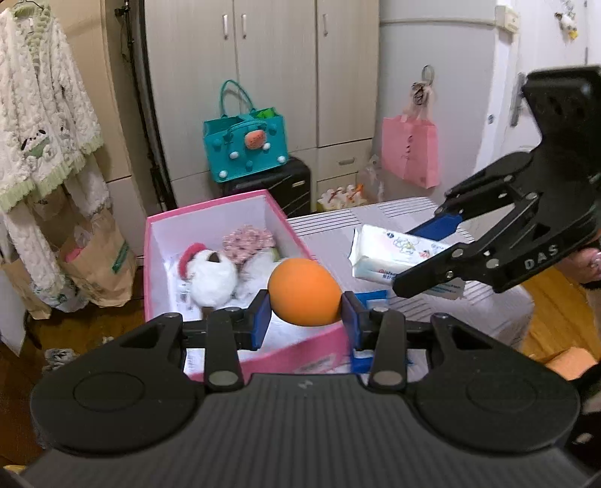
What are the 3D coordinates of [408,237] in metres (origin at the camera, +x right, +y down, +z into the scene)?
(0.074, 0.004, 0.189)

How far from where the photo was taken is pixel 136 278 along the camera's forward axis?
1.22 m

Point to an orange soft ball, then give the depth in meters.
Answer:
[304, 291], 0.143 meters

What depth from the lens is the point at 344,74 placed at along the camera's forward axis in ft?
3.63

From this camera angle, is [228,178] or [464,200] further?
[228,178]

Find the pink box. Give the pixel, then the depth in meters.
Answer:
(210, 212), 0.431 meters

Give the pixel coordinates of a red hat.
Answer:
[186, 258]

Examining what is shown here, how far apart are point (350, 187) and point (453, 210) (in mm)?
1311

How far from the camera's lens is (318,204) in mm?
1454

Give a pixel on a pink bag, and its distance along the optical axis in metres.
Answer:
(409, 150), 1.071 metres

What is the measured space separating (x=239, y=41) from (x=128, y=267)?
991 millimetres

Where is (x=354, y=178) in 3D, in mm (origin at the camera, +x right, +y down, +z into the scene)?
(277, -288, 1484)

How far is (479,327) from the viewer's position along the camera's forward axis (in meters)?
0.35

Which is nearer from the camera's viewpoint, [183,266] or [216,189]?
[183,266]

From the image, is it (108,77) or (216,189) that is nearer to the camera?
(108,77)

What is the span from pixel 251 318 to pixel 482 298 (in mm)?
434

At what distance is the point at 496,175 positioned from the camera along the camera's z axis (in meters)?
0.18

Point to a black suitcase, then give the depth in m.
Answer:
[289,184], 1.051 m

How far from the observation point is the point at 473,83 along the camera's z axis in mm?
733

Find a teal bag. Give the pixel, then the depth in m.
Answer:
(244, 146), 0.924 m

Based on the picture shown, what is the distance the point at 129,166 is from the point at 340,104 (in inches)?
38.75

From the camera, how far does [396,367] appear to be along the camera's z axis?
0.204ft

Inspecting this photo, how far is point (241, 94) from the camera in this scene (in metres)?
0.97
